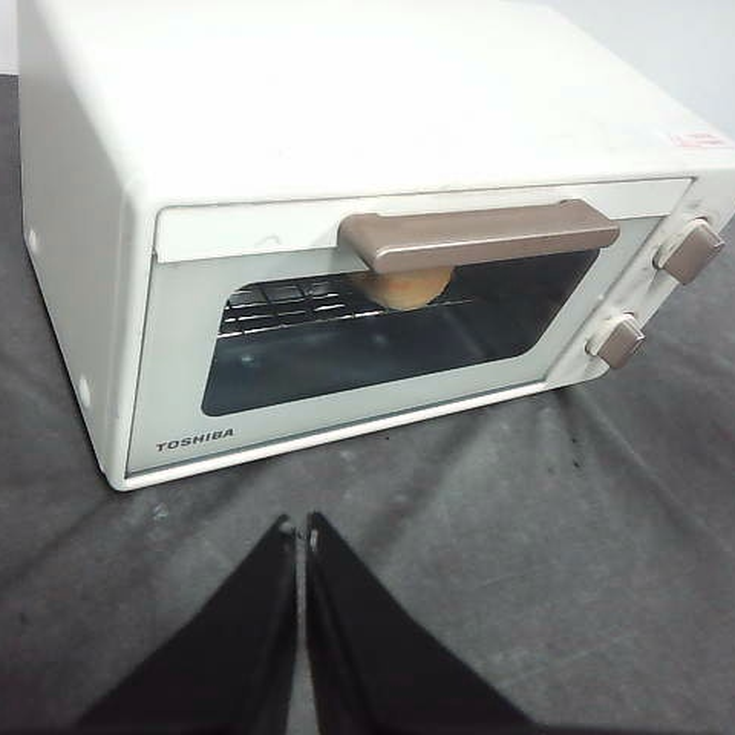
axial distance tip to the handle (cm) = 17.0
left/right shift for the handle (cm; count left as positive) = -7.2
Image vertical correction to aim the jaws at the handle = up
